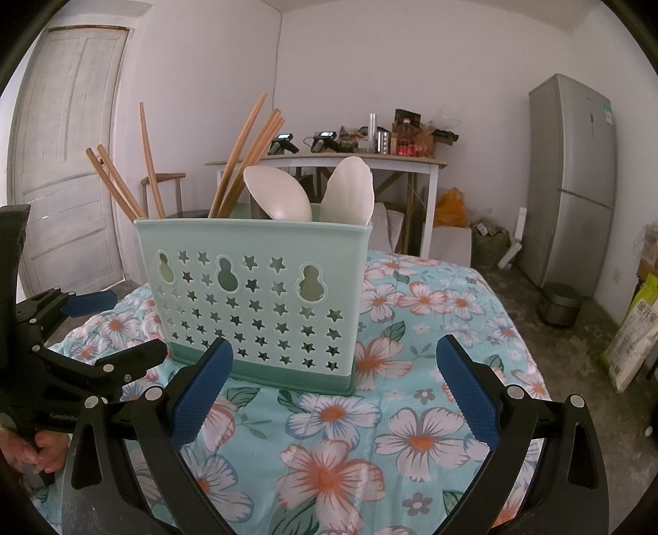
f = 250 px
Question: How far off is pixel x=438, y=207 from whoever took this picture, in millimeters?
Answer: 1740mm

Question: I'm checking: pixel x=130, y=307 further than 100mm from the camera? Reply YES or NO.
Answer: YES

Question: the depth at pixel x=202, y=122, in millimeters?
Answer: 1527mm

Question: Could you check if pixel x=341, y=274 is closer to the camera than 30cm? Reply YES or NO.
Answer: YES

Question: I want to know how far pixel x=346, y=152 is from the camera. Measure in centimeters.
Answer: 122cm

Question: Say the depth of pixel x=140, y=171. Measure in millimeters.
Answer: 1145mm

